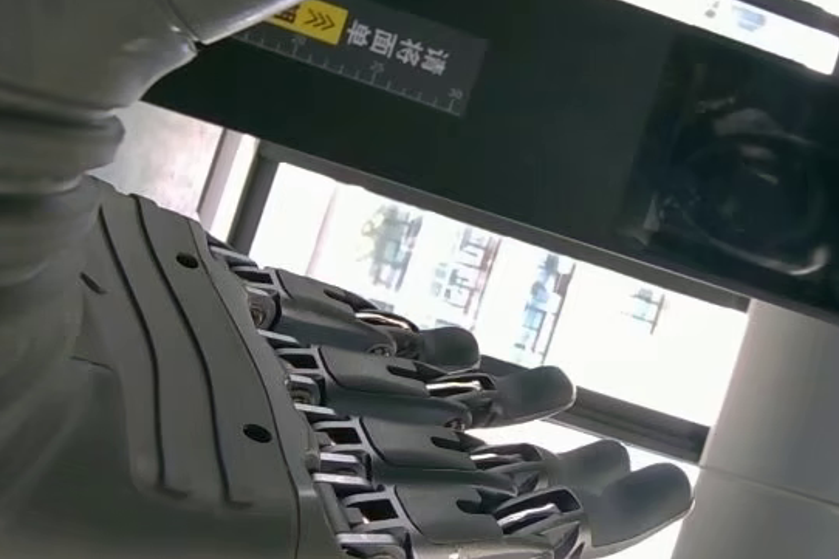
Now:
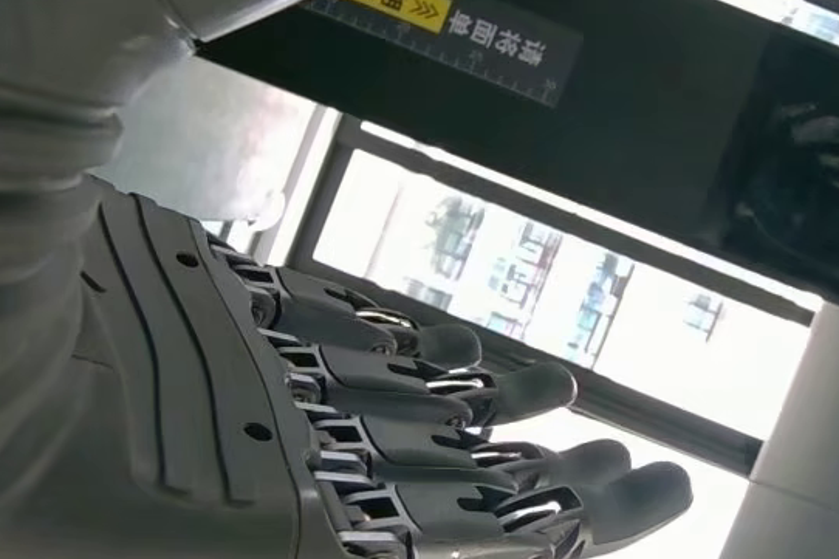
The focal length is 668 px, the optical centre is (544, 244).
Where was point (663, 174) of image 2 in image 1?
[577, 178]
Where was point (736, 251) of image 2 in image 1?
[659, 247]
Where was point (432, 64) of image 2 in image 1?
[331, 77]
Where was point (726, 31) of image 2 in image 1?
[631, 32]
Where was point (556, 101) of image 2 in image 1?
[462, 110]
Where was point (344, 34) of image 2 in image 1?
[235, 50]
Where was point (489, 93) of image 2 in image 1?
[394, 105]
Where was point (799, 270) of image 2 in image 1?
[724, 262]
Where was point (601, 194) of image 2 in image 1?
[515, 202]
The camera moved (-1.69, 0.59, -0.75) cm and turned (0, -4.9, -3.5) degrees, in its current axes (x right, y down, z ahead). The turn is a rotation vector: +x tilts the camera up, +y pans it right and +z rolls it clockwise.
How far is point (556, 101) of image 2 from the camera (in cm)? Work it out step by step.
Match in image 1: (462, 110)
Lens distortion: small
With the camera's turn undone = (462, 110) rotated by (0, 4.9, 3.5) degrees = (528, 108)
Shift in x = 528 - 556 = -28 px
Pixels from centre = 528 - 544 = -16 px
Depth = (focal length * move right - pixels from centre * move ahead) / shift = (668 * (-1.69) - (-16) * (-0.75)) / (-28) = (-1128.92 - 12) / (-28) = -1140.92 / (-28) = 40.7 cm
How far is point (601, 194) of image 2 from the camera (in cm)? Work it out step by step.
Match in image 1: (515, 202)
Lens distortion: small
With the camera's turn undone = (515, 202) rotated by (0, 4.9, 3.5) degrees = (575, 202)
Shift in x = 575 - 601 = -26 px
Pixels from centre = 575 - 544 = 31 px
Depth = (focal length * move right - pixels from centre * move ahead) / shift = (668 * (-1.69) - 31 * (-0.75)) / (-26) = (-1128.92 - (-23.25)) / (-26) = -1105.67 / (-26) = 42.5 cm
